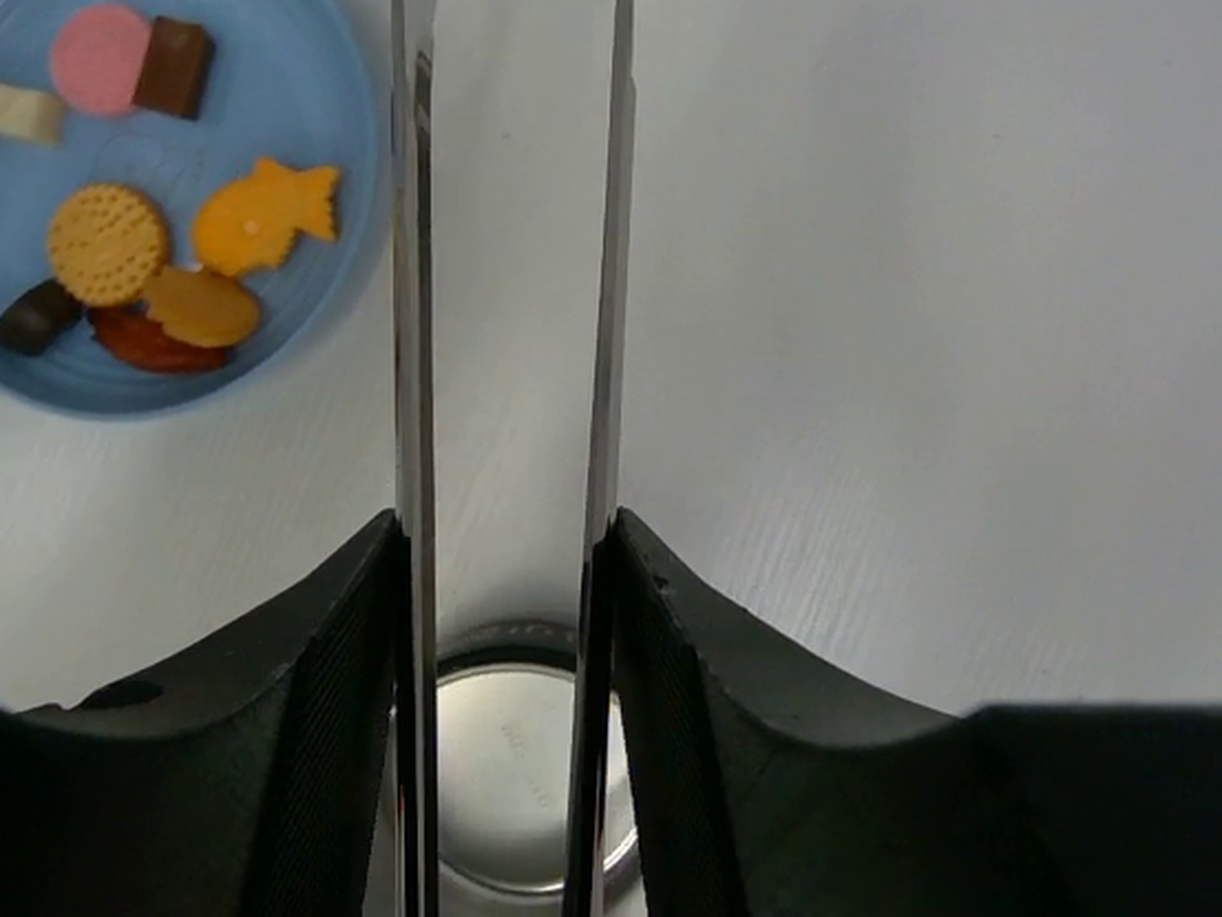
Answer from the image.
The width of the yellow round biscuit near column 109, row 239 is 4.8 cm.
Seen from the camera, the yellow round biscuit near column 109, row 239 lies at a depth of 33.4 cm.
